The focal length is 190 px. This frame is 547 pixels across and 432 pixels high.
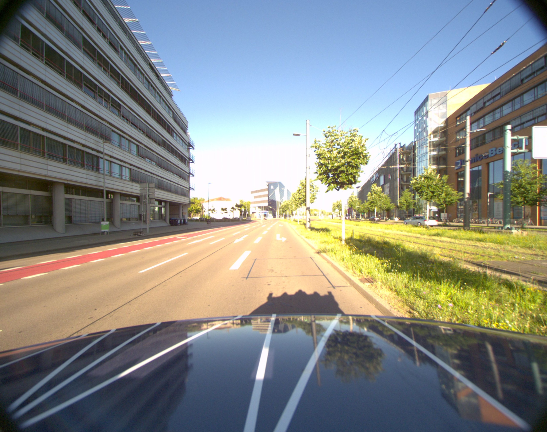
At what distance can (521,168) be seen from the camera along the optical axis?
2113 cm

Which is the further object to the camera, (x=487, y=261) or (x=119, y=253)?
(x=119, y=253)

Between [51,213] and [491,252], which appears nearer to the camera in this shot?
[491,252]

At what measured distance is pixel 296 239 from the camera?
1341 cm

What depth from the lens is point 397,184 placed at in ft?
196

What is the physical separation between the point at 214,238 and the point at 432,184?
21.6 metres

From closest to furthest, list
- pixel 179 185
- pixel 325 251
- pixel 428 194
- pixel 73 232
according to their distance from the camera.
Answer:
pixel 325 251
pixel 73 232
pixel 428 194
pixel 179 185

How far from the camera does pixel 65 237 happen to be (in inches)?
586

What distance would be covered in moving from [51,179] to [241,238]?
14099mm

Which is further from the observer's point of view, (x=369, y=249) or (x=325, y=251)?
(x=369, y=249)

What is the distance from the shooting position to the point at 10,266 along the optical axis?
7.82 meters

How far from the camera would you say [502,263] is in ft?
22.3

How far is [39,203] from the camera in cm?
1394

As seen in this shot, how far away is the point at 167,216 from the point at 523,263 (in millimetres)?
37259

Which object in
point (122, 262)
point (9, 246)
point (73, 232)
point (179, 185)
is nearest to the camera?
point (122, 262)

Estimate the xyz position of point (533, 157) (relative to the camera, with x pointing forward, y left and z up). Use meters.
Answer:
(12.97, -17.47, 4.11)

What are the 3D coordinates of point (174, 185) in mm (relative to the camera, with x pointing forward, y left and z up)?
(33862, 17679, 5737)

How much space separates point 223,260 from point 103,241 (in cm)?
1267

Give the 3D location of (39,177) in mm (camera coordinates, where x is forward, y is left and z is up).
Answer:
(12915, 15794, 2763)

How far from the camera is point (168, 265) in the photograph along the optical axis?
23.3ft

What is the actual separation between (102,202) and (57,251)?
10.6 m

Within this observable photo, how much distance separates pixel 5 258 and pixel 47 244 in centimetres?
462

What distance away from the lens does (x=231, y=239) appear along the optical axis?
48.2 ft
